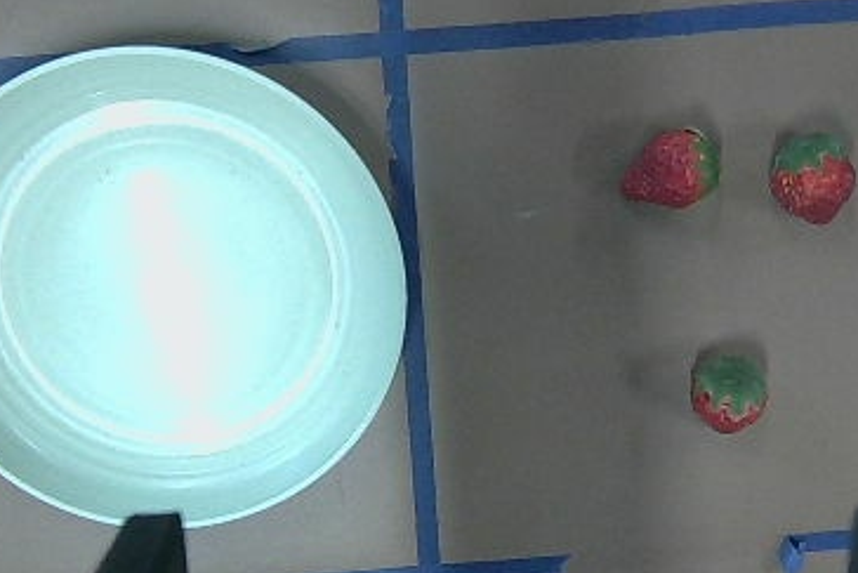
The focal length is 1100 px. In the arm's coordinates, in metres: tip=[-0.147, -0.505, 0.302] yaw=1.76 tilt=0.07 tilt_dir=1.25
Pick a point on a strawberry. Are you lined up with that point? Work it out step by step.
Strawberry: at (677, 170)
Spot straight below the gripper: (437, 196)
Error right in the picture ≈ 0.092 m
Error up in the picture ≈ 0.012 m
Picture right, in the arm's axes = (cos(yaw), sin(yaw)) = (cos(1.76), sin(1.76)) = (-0.188, 0.982)
Picture up, in the arm's axes = (-sin(yaw), cos(yaw)) = (-0.982, -0.188)
Move = error right · picture right + error up · picture up = 0.092 · (-0.188, 0.982) + 0.012 · (-0.982, -0.188) = (-0.029, 0.088) m
New position = tip + move = (-0.147, -0.505) + (-0.029, 0.088) = (-0.176, -0.417) m
Length of the move = √((-0.029)² + 0.088²) = 0.093 m
Lined up (within 0.02 m)? 0.093 ≥ 0.02, so no
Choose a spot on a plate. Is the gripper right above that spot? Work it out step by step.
Plate: at (152, 288)
Spot straight below the gripper: (437, 196)
Error right in the picture ≈ -0.117 m
Error up in the picture ≈ -0.034 m
Picture right, in the arm's axes = (cos(yaw), sin(yaw)) = (cos(1.76), sin(1.76)) = (-0.188, 0.982)
Picture up, in the arm's axes = (-sin(yaw), cos(yaw)) = (-0.982, -0.188)
Move = error right · picture right + error up · picture up = -0.117 · (-0.188, 0.982) + (-0.034) · (-0.982, -0.188) = (0.055, -0.109) m
New position = tip + move = (-0.147, -0.505) + (0.055, -0.109) = (-0.092, -0.614) m
Length of the move = √(0.055² + (-0.109)²) = 0.122 m
Lined up (within 0.02 m)? 0.122 ≥ 0.02, so no
